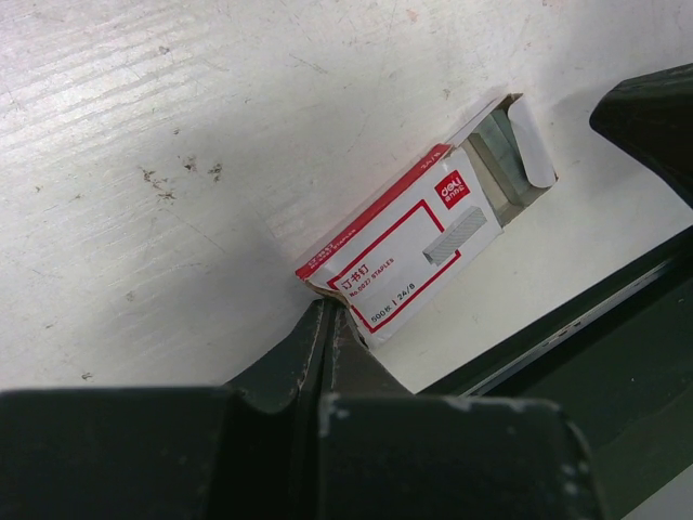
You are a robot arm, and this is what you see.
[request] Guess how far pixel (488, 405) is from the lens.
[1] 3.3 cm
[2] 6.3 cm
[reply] 1
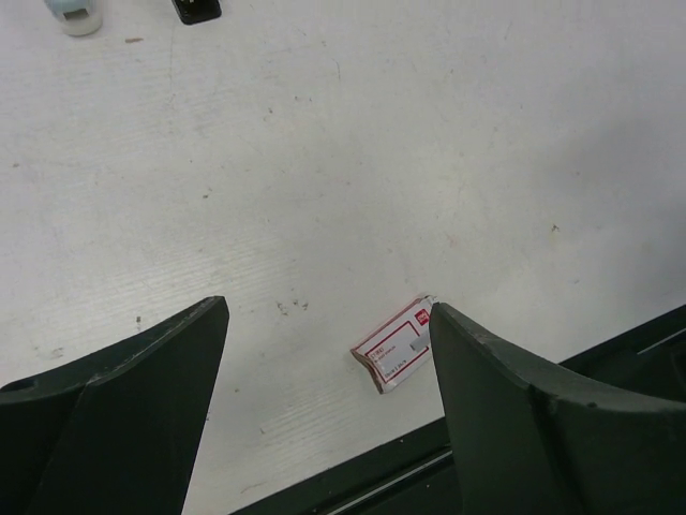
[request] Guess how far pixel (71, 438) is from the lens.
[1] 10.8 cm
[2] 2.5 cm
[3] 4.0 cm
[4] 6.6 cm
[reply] 4
